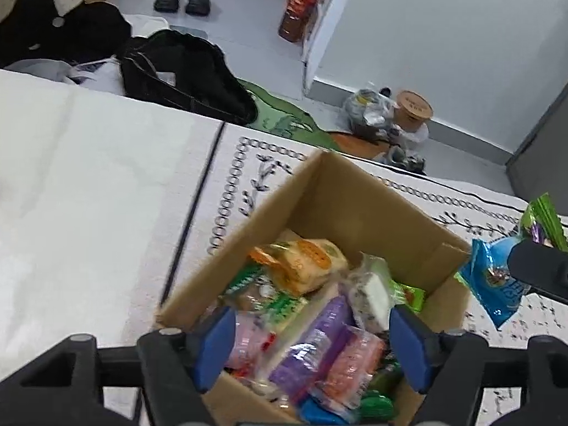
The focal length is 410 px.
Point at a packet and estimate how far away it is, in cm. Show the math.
Pixel: (300, 266)
Opposite edges: (294, 240), (306, 293)
Apparent span = sqrt((306 - 294)^2 + (293 - 240)^2) = 54 px
Real span ≈ 4.1 cm
Distance = focal length * real span / apparent span = 410 * 4.1 / 54 = 31.1 cm
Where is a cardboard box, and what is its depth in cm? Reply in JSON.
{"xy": [331, 199], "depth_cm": 34.7}
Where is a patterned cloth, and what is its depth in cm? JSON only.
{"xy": [251, 165], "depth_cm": 43.0}
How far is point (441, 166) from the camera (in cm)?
145.5
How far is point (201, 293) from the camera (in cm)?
23.1
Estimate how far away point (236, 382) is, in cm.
17.9
